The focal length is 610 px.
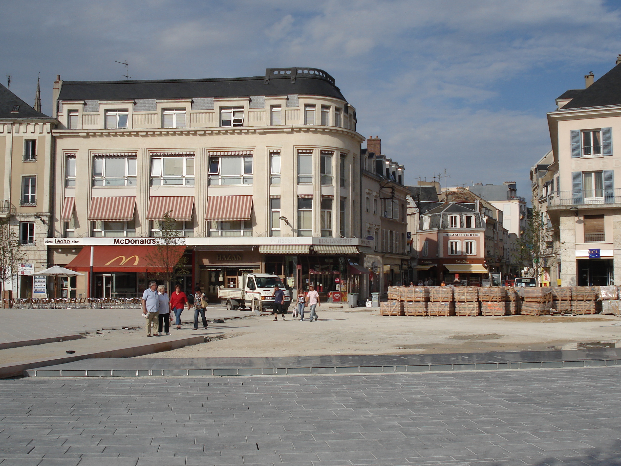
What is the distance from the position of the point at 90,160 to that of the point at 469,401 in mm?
39741

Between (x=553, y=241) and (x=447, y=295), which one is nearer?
(x=447, y=295)

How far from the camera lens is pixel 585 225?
129 feet

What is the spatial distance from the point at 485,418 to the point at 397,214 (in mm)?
51759

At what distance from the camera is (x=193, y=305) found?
3546 centimetres

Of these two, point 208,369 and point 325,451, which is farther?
point 208,369

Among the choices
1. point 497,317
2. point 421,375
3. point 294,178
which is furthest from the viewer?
point 294,178

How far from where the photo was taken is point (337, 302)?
40.7 meters

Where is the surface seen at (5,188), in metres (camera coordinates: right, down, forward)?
(-21.42, -3.15, 42.95)

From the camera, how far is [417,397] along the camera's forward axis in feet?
28.4

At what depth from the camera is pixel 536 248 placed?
4866 centimetres

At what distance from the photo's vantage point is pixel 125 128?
42712mm

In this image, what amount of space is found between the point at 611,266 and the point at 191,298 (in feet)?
86.9

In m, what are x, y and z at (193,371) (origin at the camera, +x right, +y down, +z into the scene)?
(-2.12, 2.50, 11.07)

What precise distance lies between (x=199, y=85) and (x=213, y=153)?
17.4ft

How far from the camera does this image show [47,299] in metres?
35.0

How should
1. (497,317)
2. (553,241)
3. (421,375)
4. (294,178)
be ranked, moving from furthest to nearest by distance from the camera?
1. (553,241)
2. (294,178)
3. (497,317)
4. (421,375)

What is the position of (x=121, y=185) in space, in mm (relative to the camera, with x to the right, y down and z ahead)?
(-13315, -3344, 43010)

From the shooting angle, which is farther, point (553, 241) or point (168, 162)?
point (553, 241)

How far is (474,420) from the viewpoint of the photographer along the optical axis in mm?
7159

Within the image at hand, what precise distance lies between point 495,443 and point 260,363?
6.42 metres

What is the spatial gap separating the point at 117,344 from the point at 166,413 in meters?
8.14

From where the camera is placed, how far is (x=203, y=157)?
42.3 m
